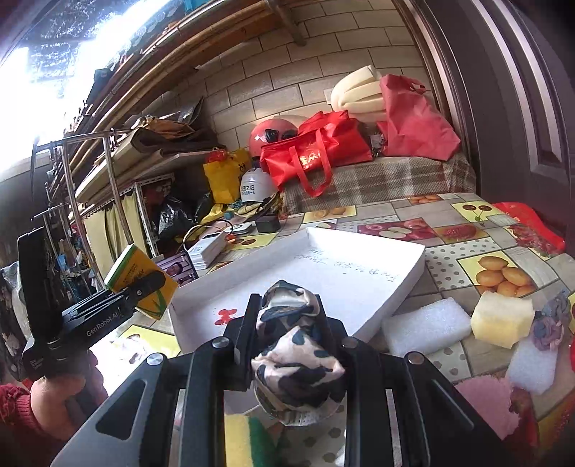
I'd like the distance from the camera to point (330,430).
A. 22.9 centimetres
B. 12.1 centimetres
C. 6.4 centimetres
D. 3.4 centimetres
B
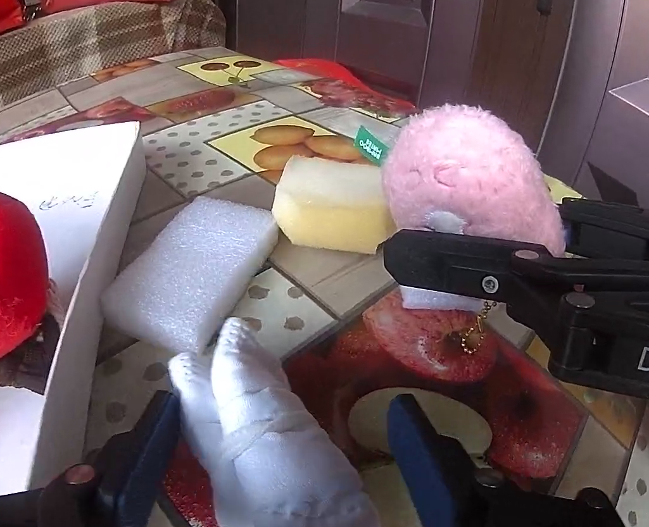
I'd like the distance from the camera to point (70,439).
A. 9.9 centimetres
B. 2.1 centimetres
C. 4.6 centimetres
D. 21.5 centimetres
A
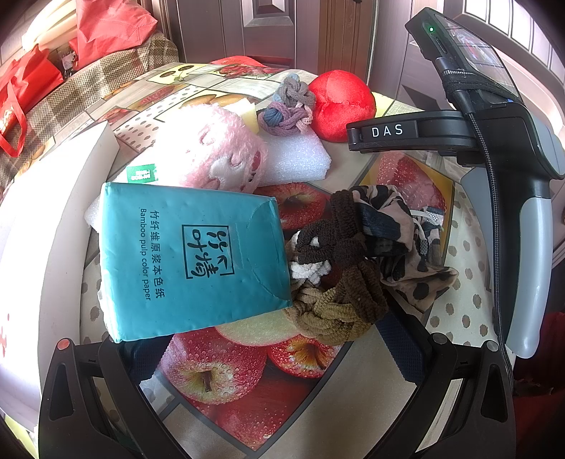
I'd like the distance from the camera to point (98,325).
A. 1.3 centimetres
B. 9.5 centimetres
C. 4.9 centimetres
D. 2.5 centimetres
B
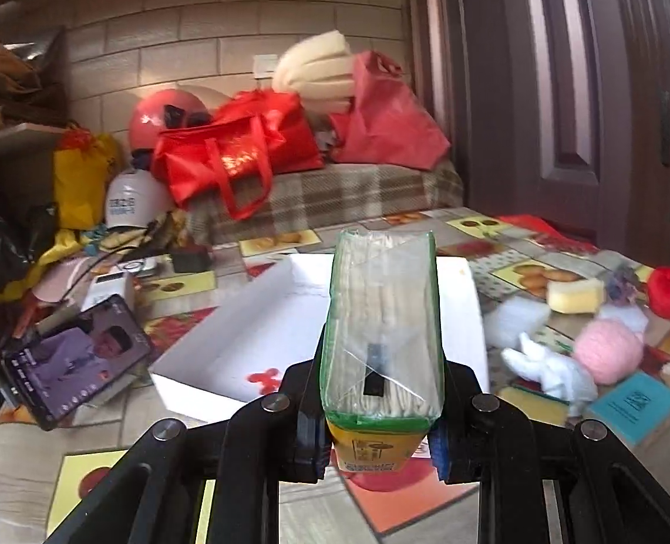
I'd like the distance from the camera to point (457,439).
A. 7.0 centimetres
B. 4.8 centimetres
A
